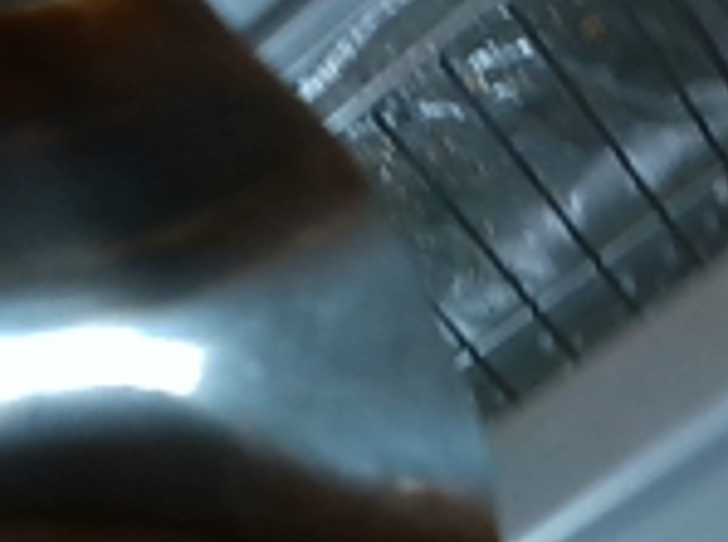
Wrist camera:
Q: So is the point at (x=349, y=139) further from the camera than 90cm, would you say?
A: No
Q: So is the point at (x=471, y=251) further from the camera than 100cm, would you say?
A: No
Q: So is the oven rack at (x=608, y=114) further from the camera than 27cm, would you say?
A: Yes
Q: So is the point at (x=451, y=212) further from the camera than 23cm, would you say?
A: Yes
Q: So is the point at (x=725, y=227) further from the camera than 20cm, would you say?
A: Yes
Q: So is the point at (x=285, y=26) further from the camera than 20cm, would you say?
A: Yes
